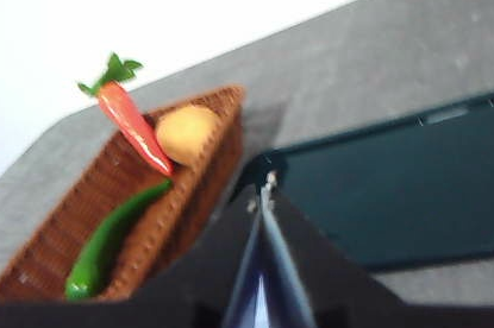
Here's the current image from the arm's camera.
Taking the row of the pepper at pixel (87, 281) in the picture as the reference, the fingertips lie above it.
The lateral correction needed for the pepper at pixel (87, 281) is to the left.
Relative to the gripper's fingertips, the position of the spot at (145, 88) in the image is higher.
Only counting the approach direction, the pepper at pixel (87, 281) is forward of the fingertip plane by 27 cm.
